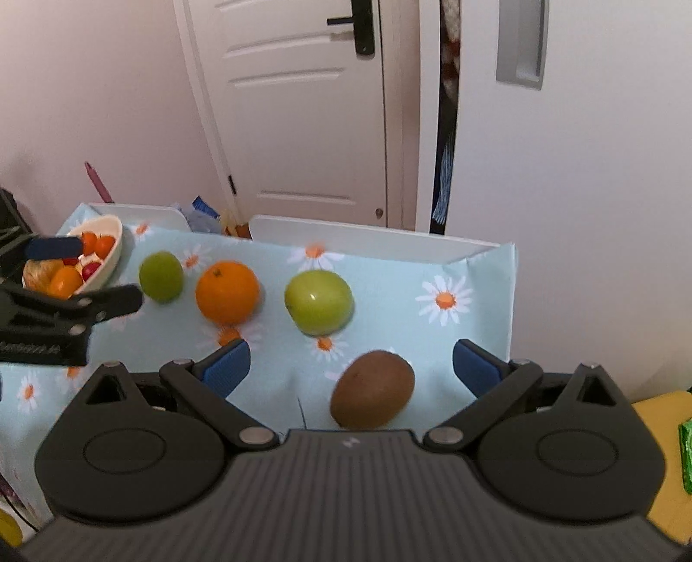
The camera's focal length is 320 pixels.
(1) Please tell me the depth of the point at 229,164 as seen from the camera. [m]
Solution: 1.399 m
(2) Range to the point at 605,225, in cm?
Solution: 29.3 cm
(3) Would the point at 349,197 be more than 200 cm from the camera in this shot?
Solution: no
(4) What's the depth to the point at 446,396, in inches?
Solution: 8.7 in
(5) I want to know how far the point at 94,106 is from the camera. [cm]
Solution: 70.6 cm
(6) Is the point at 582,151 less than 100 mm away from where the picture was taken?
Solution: no
